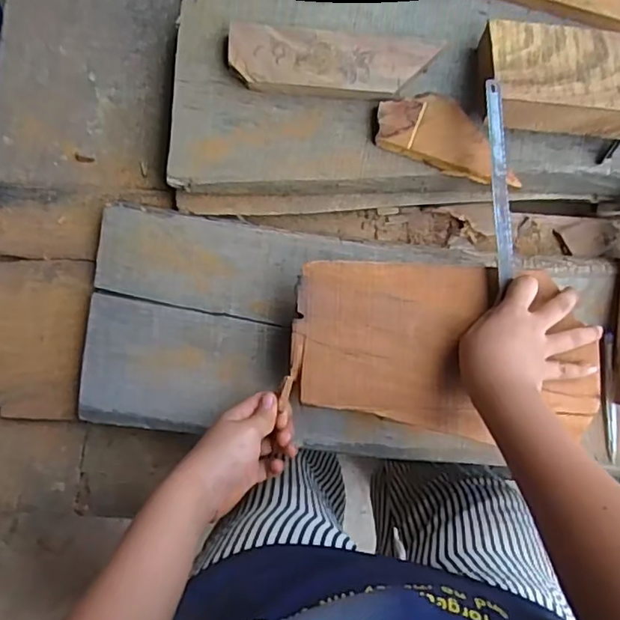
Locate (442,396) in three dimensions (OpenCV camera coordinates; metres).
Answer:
(0.124, 0.081, 0.545)

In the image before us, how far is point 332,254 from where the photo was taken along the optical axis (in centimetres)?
61.0

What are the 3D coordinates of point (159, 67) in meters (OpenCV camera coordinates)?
(-0.168, -0.270, 0.649)

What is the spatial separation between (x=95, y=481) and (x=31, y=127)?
0.390 meters

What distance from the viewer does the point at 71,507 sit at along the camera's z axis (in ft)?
2.051

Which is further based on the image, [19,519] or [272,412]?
[19,519]

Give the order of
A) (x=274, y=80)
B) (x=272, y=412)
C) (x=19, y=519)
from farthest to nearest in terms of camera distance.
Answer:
(x=19, y=519), (x=274, y=80), (x=272, y=412)

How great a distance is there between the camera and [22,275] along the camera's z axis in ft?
2.006

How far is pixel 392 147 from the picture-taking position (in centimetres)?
59.0

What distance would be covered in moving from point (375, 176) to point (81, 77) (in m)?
0.344

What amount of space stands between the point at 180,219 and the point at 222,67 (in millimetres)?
159

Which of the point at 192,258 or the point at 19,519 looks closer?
the point at 192,258

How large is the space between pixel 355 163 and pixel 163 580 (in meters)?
0.414

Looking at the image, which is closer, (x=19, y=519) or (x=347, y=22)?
(x=347, y=22)

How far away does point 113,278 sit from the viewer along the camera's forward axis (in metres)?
0.593

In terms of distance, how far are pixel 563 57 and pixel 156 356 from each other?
503 mm

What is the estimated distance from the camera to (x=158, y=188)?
0.643m

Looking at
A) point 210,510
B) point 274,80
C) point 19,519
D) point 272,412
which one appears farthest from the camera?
point 19,519

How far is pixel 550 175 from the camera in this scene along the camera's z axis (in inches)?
24.45

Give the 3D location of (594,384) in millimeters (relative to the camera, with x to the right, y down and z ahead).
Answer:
(270, 71, 554)

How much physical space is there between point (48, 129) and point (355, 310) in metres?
0.394

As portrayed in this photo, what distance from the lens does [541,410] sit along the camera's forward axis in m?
0.416

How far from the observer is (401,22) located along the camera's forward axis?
61.6 centimetres
